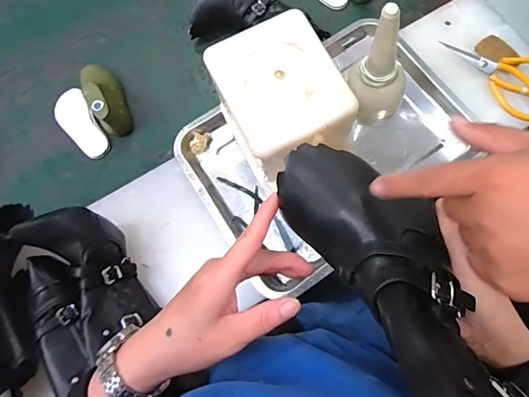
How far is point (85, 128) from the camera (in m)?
0.644
